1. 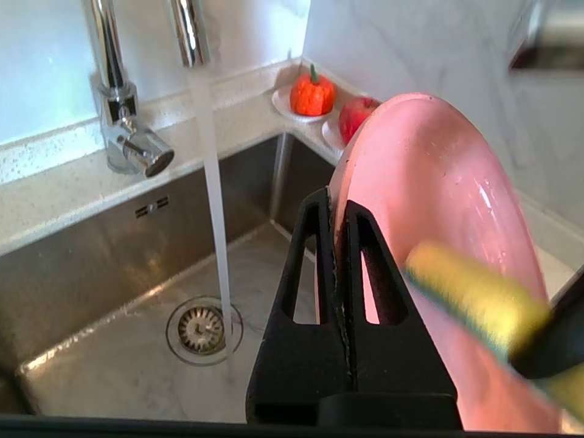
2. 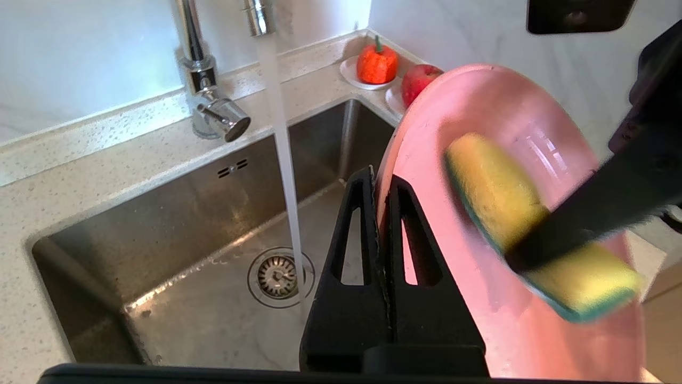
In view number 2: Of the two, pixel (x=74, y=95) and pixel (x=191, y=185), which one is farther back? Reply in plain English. Pixel (x=191, y=185) is farther.
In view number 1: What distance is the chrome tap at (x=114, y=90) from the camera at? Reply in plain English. The depth is 44.6 cm.
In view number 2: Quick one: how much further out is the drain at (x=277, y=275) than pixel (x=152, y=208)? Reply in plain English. Roughly 16.5 cm.
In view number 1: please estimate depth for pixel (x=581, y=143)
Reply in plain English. I'd say 46.6 cm.
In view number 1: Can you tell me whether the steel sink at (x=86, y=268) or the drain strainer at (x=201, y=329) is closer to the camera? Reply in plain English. It looks like the steel sink is nearer.
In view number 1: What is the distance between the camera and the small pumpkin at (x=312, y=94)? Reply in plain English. It's roughly 64.9 cm from the lens.
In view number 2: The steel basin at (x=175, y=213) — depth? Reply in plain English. Around 52.6 cm.
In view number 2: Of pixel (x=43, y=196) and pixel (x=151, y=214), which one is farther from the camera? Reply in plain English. I'd go with pixel (x=151, y=214).
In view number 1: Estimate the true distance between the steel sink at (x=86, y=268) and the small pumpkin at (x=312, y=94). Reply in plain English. Approximately 42.9 cm.
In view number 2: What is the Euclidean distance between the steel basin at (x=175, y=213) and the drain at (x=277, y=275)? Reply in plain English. approx 22.1 cm
